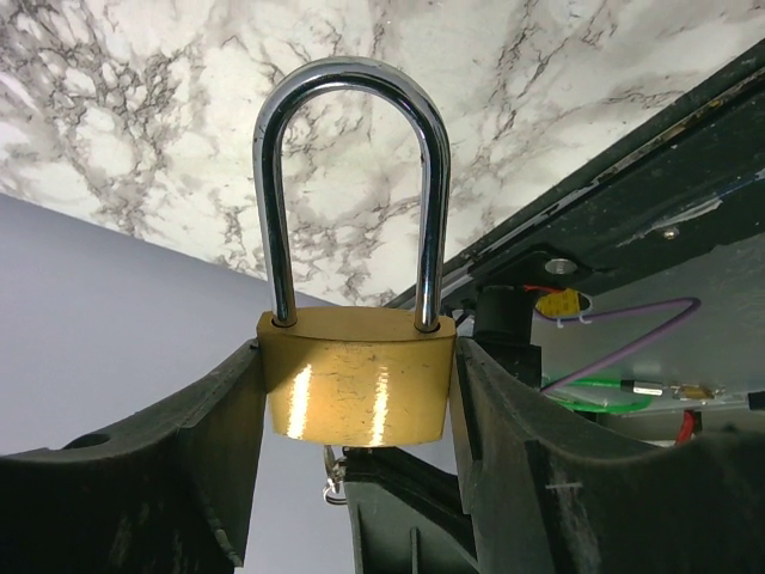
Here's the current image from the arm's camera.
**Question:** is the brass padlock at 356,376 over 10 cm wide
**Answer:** nope

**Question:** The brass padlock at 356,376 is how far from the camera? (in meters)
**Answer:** 0.133 m

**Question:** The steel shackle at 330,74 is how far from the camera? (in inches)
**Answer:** 3.8 in

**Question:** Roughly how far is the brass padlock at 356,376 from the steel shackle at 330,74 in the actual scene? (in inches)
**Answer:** 3.1 in

